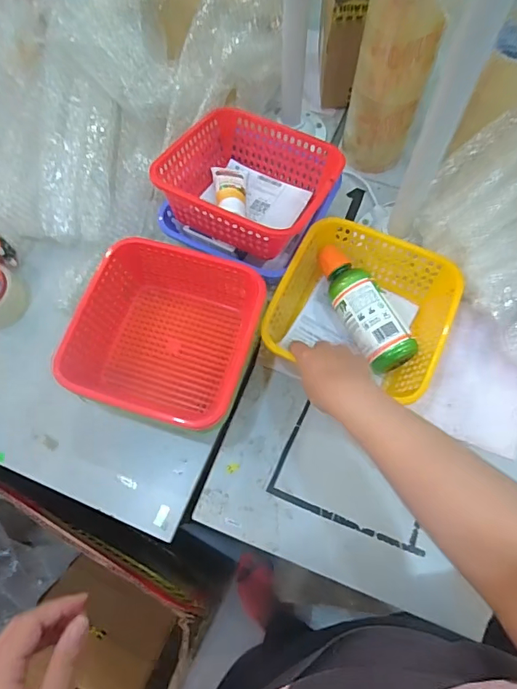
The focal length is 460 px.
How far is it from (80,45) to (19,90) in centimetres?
12.1

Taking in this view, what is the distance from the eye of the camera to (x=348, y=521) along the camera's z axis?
0.59 m

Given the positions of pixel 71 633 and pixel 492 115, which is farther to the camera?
pixel 492 115

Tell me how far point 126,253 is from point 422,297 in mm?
436

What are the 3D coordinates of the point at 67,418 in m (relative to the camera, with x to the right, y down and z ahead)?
(-0.273, 0.105, 0.651)

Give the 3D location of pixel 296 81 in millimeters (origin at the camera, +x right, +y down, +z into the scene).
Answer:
(59, -413, 716)

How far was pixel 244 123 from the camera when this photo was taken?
0.71m

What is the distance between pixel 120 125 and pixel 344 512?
664 mm

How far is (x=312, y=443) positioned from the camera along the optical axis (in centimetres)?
61.8

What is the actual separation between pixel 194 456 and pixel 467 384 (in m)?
0.39

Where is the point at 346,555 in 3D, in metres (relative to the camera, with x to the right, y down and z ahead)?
(0.110, 0.266, 0.573)

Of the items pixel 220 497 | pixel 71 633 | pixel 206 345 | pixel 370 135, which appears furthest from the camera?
pixel 370 135

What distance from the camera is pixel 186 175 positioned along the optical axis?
68.4cm

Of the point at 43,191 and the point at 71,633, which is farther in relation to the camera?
the point at 43,191

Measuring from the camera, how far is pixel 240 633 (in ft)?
3.79

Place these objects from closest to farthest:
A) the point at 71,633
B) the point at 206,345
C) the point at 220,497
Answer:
the point at 71,633, the point at 220,497, the point at 206,345

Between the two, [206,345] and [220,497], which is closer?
[220,497]

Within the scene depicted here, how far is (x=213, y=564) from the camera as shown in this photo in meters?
1.20

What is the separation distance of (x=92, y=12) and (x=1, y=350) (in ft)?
1.77

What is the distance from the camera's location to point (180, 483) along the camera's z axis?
61.3 centimetres

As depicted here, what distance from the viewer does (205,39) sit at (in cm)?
69.5

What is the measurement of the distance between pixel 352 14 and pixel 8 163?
21.87 inches

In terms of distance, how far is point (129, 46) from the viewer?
717mm
